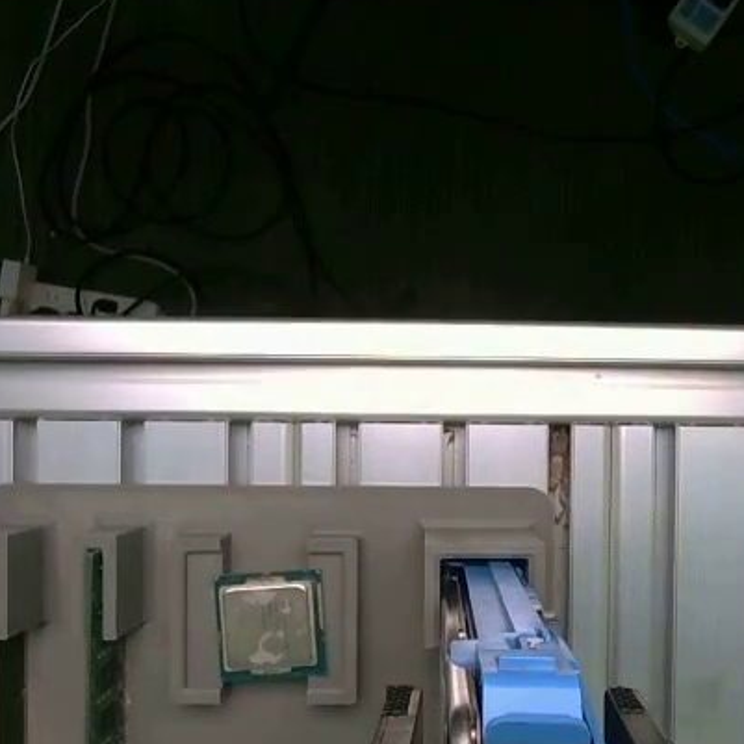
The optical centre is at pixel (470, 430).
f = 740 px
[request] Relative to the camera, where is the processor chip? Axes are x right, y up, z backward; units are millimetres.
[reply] (-69, -68, -254)
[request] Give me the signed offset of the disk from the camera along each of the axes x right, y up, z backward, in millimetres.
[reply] (7, -45, -119)
